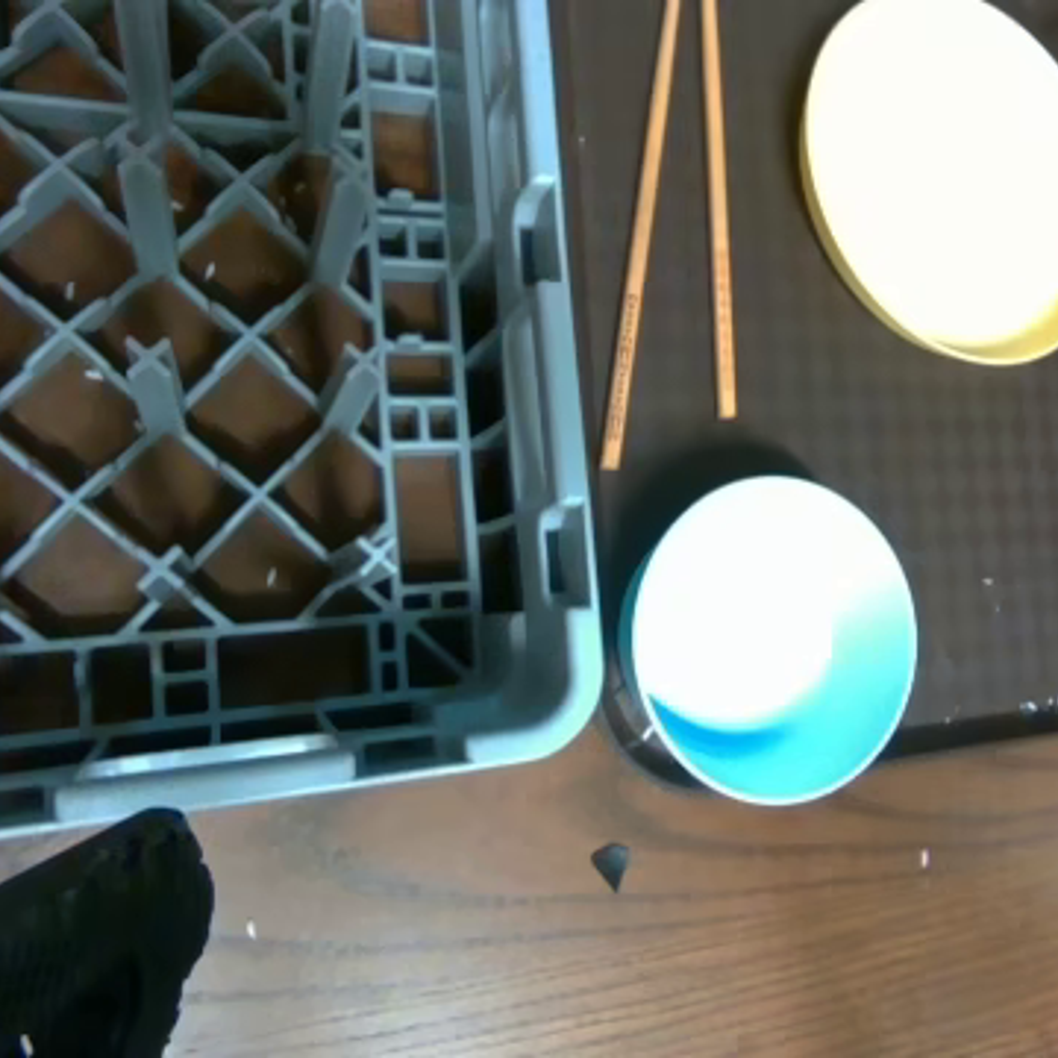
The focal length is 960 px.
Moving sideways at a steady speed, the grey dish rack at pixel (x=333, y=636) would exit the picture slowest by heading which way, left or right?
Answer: Right
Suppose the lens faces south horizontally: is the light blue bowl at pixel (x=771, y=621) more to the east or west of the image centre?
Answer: West
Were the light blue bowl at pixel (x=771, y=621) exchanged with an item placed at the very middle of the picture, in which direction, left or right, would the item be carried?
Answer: Right
